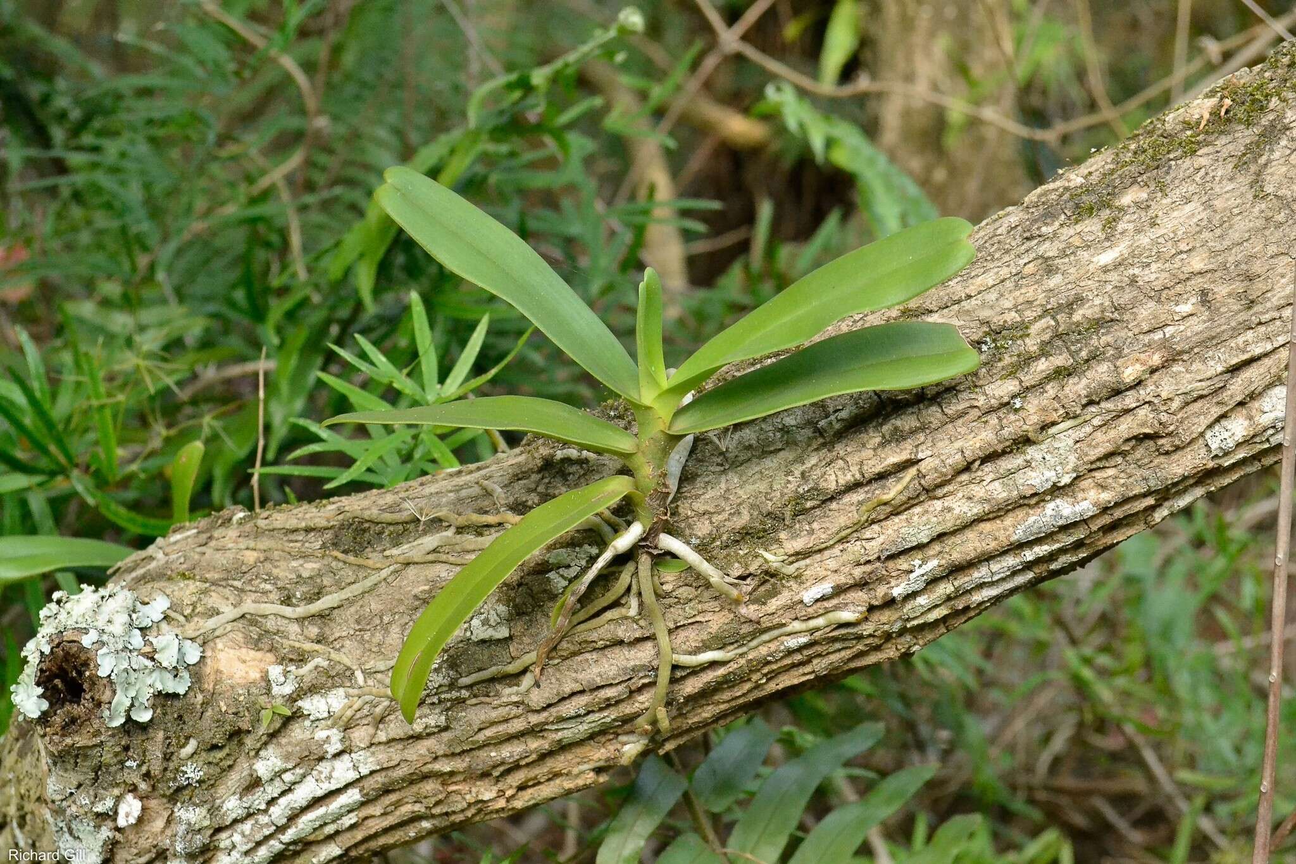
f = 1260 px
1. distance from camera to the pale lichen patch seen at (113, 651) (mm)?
438 millimetres
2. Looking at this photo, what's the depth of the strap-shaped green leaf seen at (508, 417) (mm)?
417 millimetres
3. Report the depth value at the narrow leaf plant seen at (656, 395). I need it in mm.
434 millimetres
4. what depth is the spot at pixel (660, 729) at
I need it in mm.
443 millimetres
